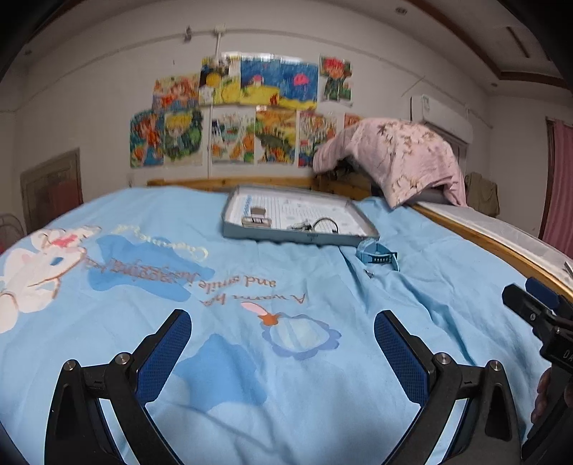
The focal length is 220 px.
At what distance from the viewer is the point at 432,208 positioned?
603 millimetres

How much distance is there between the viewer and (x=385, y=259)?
1.279ft

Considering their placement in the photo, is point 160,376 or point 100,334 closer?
point 160,376

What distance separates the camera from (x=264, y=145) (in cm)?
124.5

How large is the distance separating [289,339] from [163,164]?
1.359 meters

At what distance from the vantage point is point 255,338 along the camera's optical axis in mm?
192

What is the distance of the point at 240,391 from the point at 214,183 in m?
1.262

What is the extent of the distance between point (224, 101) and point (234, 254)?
1.166 m

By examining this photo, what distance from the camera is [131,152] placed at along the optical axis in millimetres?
1066

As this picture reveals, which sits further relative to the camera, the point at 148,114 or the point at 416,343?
the point at 148,114

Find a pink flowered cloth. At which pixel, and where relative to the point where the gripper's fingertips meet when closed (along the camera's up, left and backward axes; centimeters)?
[398, 157], offset (34.9, -39.1, -50.1)

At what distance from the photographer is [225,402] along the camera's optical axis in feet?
0.421

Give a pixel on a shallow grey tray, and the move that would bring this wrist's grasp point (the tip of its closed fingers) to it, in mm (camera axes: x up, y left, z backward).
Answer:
(229, 224), offset (86, 104, -295)

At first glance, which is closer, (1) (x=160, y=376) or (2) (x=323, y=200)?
(1) (x=160, y=376)

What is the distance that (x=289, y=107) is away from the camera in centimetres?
116.9

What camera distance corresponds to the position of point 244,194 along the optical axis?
0.632 m

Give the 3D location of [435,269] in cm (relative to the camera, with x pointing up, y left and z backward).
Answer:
(-3.3, -26.7, -32.0)

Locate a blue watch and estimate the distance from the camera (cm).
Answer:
(378, 252), 42.2 cm

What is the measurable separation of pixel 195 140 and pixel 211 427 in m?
1.384

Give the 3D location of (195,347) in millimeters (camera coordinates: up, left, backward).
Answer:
(-88, 79, -177)
